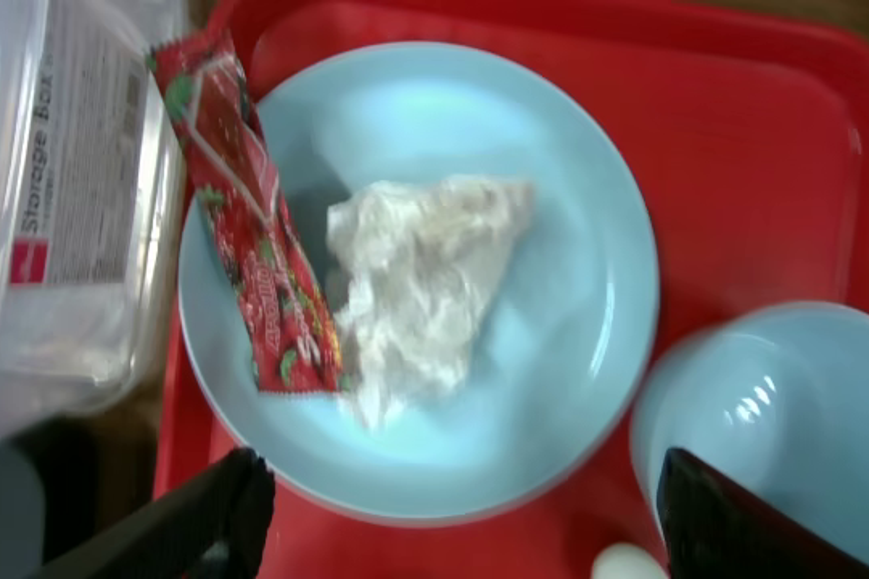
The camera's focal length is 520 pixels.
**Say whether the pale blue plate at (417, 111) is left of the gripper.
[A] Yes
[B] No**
A

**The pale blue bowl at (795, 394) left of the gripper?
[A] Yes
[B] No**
B

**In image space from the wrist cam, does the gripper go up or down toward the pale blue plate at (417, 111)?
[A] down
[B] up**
B

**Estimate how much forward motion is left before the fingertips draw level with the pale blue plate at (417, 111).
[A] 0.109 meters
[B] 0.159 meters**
B

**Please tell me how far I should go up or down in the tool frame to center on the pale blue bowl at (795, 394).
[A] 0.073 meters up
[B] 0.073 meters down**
B

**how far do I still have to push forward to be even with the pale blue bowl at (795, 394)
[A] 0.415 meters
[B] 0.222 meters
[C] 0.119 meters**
C

